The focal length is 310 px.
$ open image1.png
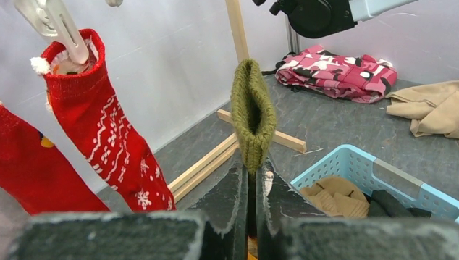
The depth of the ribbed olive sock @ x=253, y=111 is 0.126 meters.
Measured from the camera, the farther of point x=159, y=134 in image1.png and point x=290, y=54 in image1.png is point x=290, y=54 in image1.png.
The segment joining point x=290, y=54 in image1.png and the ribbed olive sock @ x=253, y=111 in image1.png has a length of 0.972 meters.
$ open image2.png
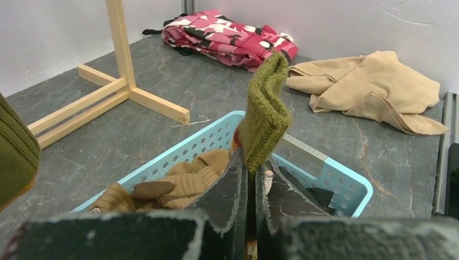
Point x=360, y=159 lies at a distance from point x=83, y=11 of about 0.626 meters.
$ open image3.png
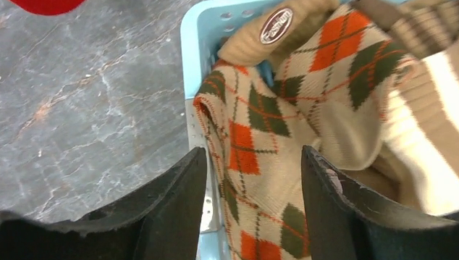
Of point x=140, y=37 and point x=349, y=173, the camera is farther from point x=140, y=37.
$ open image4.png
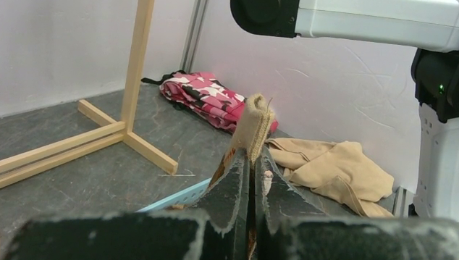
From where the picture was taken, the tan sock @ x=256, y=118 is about 0.142 meters away.
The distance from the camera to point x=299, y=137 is 0.898 meters.
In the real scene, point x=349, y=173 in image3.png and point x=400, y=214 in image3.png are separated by 0.131 meters, point to point.
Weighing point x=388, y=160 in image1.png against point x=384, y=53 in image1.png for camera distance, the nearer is point x=388, y=160 in image1.png.
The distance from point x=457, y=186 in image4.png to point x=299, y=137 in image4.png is 0.517 meters.
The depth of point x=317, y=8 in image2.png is 0.728 meters.
